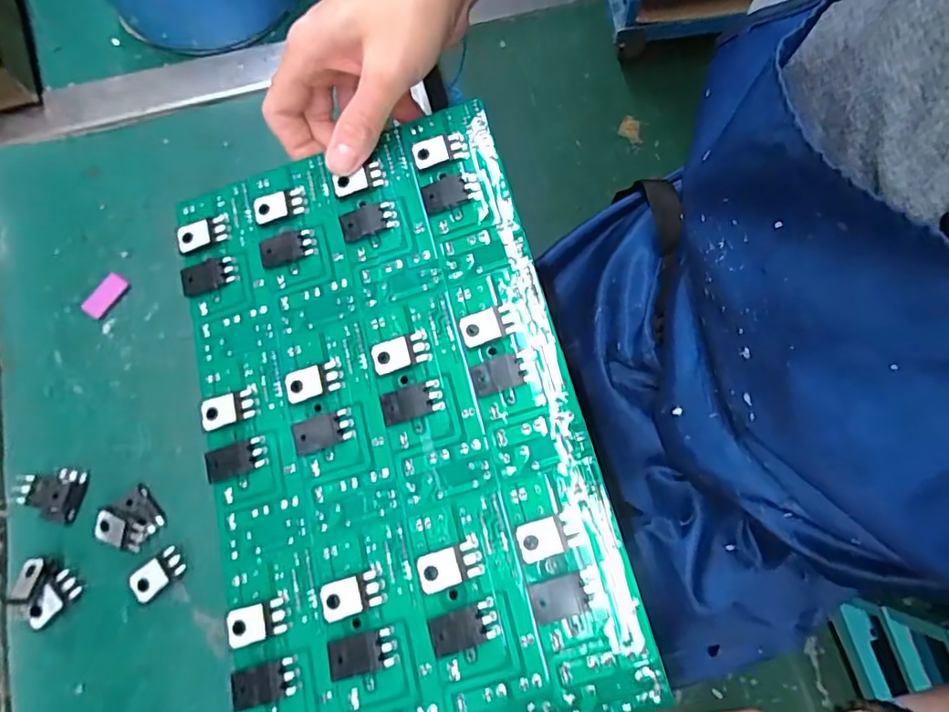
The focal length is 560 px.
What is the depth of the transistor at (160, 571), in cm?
27.2
